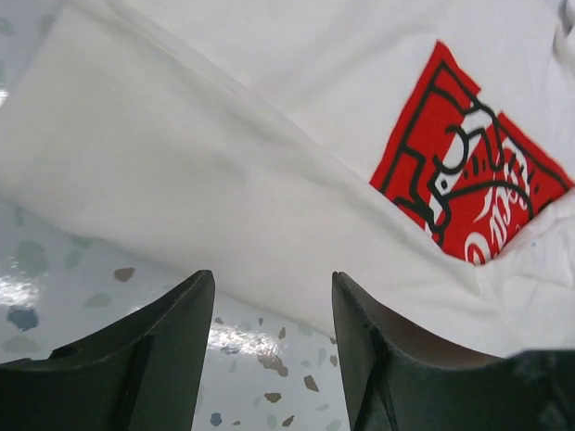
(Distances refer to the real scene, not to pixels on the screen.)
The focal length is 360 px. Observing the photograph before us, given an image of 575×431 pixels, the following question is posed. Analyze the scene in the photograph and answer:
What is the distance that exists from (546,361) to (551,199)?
438 mm

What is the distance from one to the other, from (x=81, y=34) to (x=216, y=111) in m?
0.08

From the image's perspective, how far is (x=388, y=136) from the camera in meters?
0.28

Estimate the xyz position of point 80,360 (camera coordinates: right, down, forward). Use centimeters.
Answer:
(-3.7, 2.6, 6.4)

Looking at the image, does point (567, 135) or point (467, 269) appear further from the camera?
point (567, 135)

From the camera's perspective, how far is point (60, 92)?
191 millimetres

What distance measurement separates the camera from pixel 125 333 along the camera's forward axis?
0.08 meters

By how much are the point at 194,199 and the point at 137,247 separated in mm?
43

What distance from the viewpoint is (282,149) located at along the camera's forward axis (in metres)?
0.25

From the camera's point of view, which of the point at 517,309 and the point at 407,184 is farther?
the point at 517,309

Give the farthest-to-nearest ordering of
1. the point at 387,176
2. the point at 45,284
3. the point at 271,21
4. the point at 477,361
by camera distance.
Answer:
the point at 387,176 → the point at 271,21 → the point at 45,284 → the point at 477,361

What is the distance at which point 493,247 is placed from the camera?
13.57 inches

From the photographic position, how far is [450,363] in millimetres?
61

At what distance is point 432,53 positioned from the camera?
0.982ft

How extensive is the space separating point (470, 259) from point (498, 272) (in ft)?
0.14

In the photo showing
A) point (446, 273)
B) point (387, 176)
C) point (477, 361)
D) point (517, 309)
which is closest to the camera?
point (477, 361)

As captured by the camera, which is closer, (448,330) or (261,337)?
(261,337)

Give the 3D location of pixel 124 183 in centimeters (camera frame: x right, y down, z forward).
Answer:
(-9.3, -1.8, 20.6)

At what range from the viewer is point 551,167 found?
38.0cm

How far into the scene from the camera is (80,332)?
7.92 inches

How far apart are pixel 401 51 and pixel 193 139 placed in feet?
0.59

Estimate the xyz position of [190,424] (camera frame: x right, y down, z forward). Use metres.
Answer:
(-0.031, 0.067, 0.115)

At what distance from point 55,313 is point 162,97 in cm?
13.5
